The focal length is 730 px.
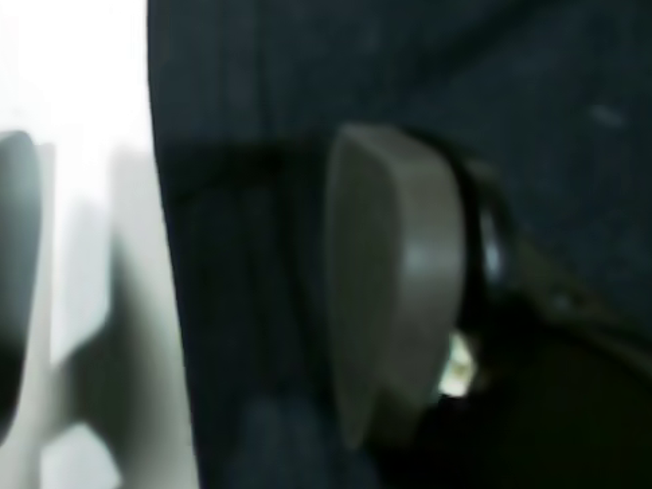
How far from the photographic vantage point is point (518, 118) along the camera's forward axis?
0.121 metres

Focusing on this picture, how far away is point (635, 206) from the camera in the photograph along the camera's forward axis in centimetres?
12.2

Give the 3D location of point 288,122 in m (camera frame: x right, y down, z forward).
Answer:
(-0.006, -0.019, 0.114)

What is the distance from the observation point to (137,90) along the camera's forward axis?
0.378ft

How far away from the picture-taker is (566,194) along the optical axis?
0.121 meters

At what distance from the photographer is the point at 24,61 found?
11.6 cm

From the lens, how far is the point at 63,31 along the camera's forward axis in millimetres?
115

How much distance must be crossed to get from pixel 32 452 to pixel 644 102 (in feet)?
0.378

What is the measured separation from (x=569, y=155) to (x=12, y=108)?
0.296ft

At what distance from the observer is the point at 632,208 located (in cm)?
12.2

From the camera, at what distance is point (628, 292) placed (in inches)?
4.81

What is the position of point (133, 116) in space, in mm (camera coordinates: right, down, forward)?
(-31, -21, 116)

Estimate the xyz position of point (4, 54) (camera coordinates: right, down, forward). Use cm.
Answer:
(-5.4, -3.2, 11.6)

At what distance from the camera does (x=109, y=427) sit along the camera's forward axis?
0.121 metres
